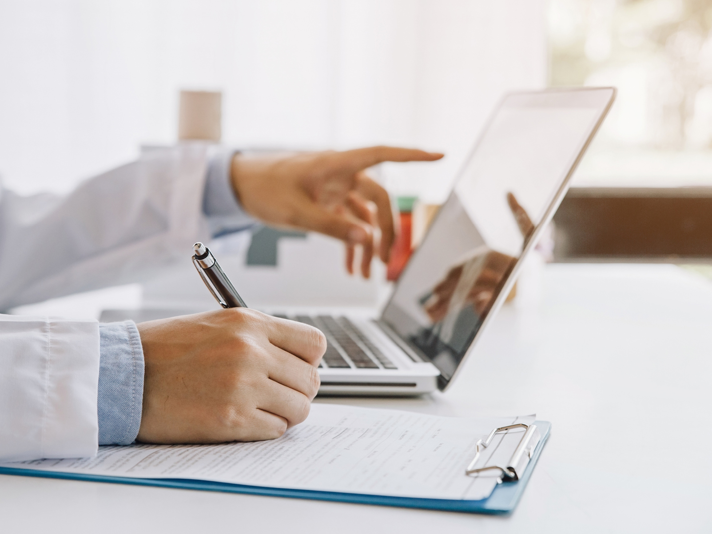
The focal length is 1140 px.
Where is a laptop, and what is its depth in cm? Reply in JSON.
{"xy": [466, 251], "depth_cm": 77.3}
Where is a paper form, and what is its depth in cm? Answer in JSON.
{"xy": [325, 456], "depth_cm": 52.7}
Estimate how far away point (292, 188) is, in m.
0.904
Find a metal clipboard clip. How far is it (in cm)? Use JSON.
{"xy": [516, 456], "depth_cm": 51.1}
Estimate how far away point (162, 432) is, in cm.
54.2
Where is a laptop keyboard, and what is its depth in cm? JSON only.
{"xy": [345, 344], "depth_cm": 73.5}
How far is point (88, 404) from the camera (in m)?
0.521
